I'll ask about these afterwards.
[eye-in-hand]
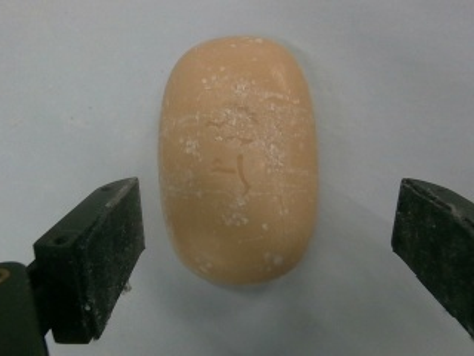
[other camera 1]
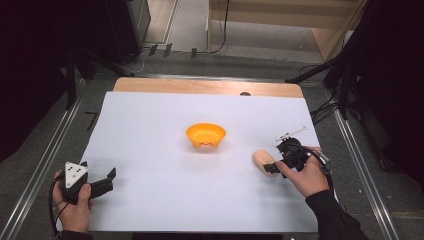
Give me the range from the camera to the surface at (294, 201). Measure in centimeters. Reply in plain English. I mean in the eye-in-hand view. Depth: 10.6 centimetres.
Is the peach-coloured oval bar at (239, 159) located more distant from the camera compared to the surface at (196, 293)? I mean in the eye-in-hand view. Nope.
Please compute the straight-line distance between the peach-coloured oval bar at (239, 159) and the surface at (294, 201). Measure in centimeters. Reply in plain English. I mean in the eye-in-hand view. Best guess: 2.3 centimetres.
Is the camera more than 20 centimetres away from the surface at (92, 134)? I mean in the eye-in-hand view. Nope.
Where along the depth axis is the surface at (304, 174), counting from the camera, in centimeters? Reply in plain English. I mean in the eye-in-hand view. That's 10.8 centimetres.
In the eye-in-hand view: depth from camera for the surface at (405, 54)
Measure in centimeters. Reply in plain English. That's 12.7 centimetres.
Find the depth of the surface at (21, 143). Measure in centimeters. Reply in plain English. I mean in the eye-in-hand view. 14.6 centimetres.
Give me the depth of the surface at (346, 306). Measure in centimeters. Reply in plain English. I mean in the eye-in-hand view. Maybe 12.4 centimetres.
